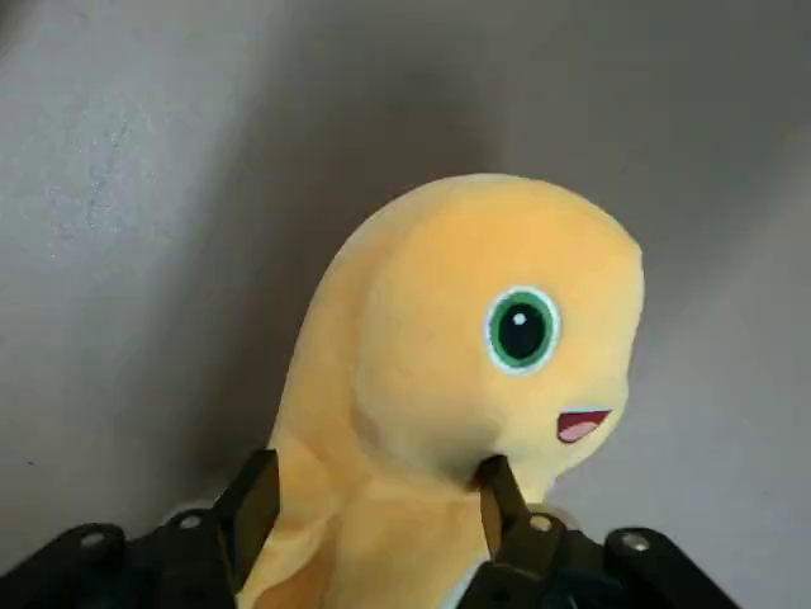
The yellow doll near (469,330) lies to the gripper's right.
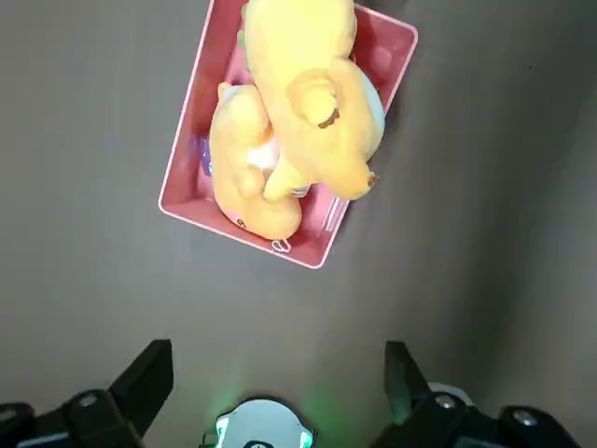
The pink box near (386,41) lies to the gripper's right.
